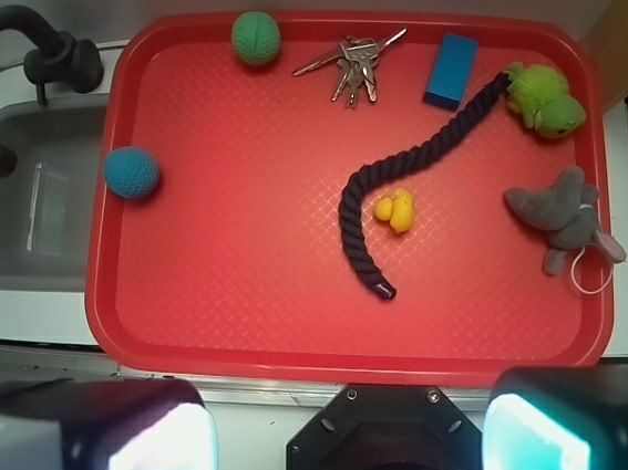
the blue ball at [132, 171] broader than 7.6 centimeters
Return a boolean. False
The blue ball at [132, 171] — depth? Answer in centimeters. Digits only. 28.6
Tell me the distance from the viewpoint to the green ball at [256, 39]. Answer in centimeters. Digits only. 29.9
Work out how far the blue ball at [132, 171] is from the red tray at [331, 361]. Answer in centimeters. Digits only. 22.0
